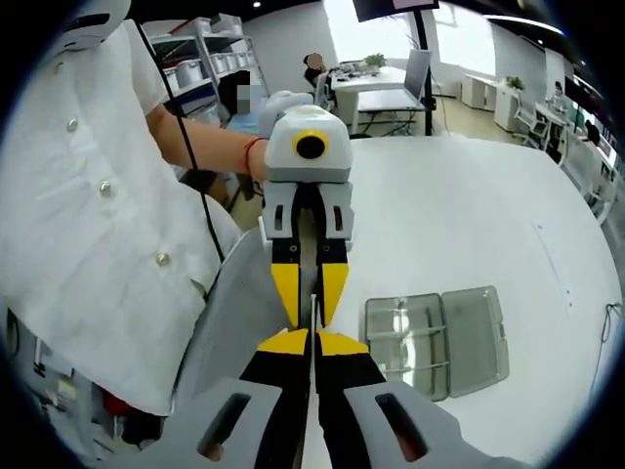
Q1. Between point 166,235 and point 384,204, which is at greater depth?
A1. Point 384,204.

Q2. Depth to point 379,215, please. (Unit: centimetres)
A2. 44 cm.

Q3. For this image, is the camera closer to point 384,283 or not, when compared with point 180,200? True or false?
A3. False.

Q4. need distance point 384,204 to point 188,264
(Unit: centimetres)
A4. 41 cm.

